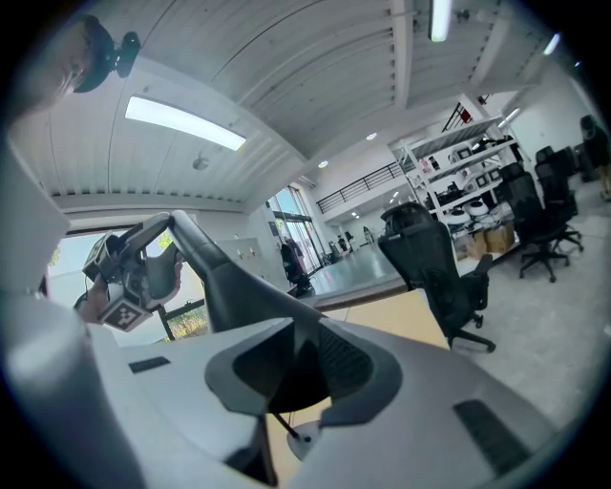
Estimate the real-world distance between the spot at 242,208 and the spot at 177,196. Answer in centimeters. No need to be exact. Number only. 147
What's the depth to the spot at 242,208 in centimeters? No need to be exact. Number only. 316
The spot at 300,217 or the spot at 177,196, farther from camera? spot at 300,217
Determine whether the spot at 194,194 is positioned at a distance of less than 100 centimetres from the camera. Return a boolean. False
Depth-wise, the spot at 345,121 or the spot at 411,317: which comes first? spot at 411,317
